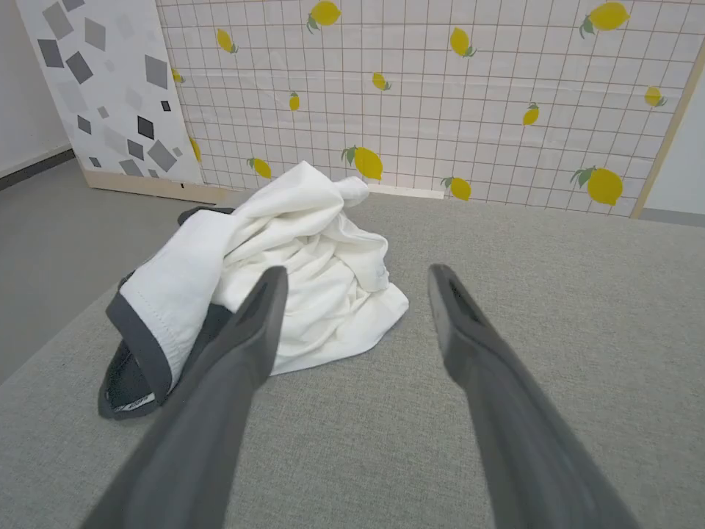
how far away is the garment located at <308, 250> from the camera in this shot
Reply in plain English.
27.0 centimetres, roughly.
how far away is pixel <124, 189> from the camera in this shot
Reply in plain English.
132.7 centimetres, roughly.
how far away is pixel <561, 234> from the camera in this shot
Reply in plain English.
40.3 centimetres, roughly.
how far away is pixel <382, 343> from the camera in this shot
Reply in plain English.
28.1 centimetres, roughly.
